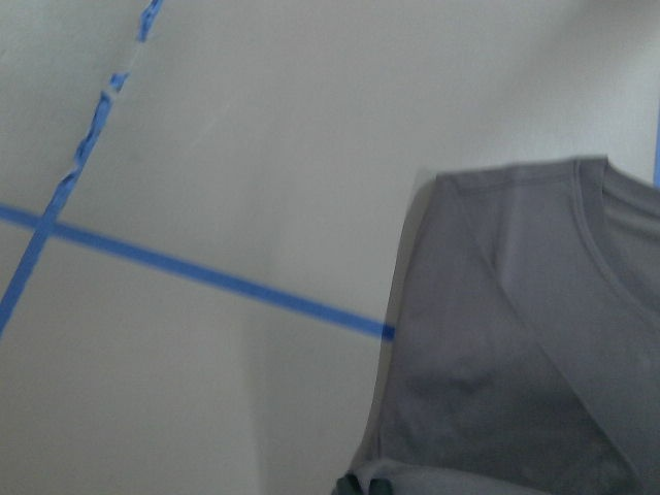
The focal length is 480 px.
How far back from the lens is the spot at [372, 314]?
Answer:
31.1 cm
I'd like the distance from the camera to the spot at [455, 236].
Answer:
33.0 cm
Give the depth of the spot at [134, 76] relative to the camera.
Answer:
33.5 cm
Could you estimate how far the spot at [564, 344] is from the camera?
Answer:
32.0 cm
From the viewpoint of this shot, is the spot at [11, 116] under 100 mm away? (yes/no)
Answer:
no
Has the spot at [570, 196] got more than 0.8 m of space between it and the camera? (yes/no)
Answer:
no
